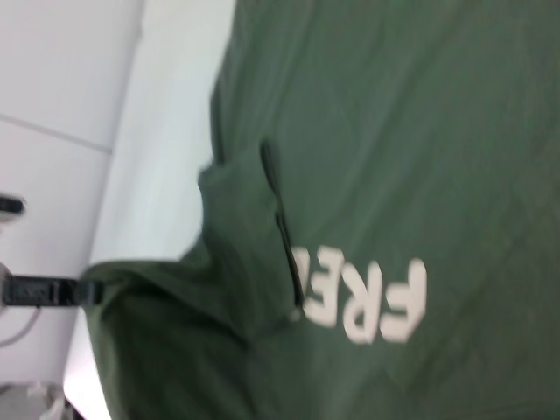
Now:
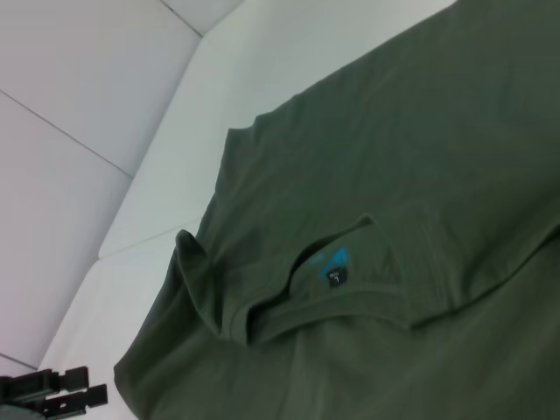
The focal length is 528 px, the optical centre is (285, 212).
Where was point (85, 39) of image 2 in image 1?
out of view
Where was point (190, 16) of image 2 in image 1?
out of view
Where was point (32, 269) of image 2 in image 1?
[84, 55]
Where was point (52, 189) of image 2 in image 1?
out of view
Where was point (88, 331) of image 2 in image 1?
[153, 107]
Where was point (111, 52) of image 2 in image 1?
out of view
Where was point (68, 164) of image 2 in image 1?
out of view
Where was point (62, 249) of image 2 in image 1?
[107, 33]
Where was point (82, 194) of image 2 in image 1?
out of view
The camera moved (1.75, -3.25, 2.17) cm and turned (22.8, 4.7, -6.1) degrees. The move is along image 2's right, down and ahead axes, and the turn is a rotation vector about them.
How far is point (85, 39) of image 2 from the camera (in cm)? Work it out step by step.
Match in image 1: out of view, so can't triangulate
Depth by eye ≈ 104.3 cm
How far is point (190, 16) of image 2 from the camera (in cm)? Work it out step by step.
Match in image 1: out of view, so can't triangulate
Depth by eye ≈ 119.6 cm
